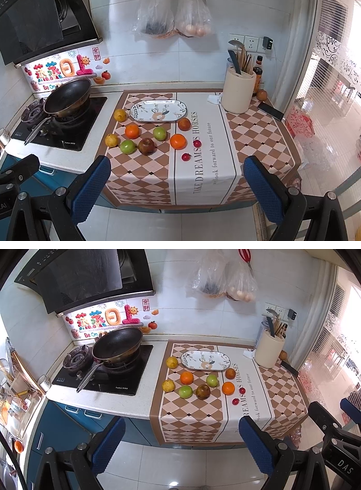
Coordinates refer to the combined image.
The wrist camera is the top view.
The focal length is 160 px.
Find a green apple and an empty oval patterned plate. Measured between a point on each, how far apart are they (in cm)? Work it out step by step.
Green apple: at (127, 146), depth ≈ 60.7 cm
Empty oval patterned plate: at (158, 110), depth ≈ 81.5 cm
Difference in the image plane ≈ 17.7 cm
Depth difference = 81.5 - 60.7 = 20.8 cm
Distance = √(difference in the image plane² + depth difference²) = √(17.7² + 20.8²) = 27.3 cm
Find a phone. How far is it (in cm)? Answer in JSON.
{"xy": [270, 110], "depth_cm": 78.2}
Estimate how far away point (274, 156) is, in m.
0.57
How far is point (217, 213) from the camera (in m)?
1.07
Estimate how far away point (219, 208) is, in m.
1.03
